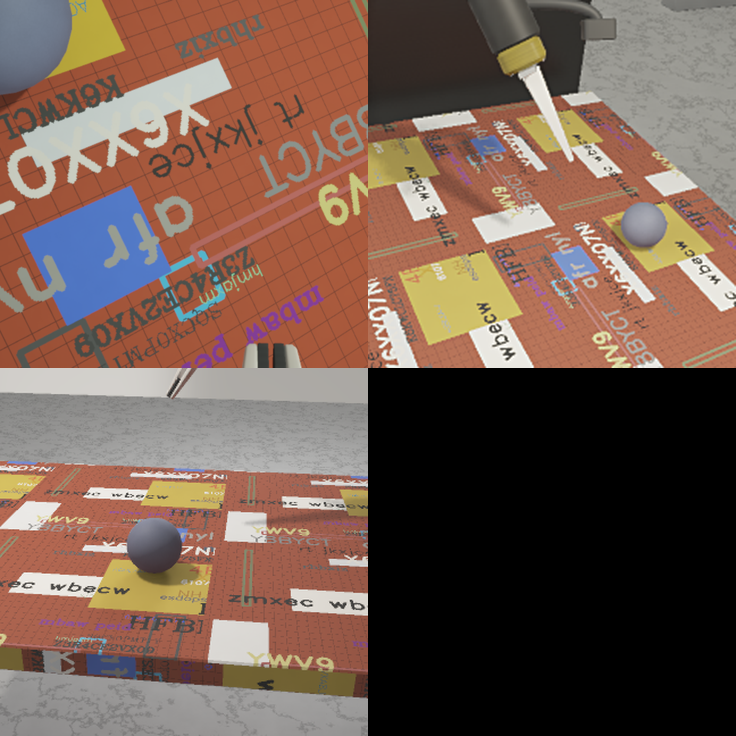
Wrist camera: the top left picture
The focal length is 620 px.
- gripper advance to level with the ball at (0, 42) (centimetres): 13.3
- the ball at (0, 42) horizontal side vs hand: left
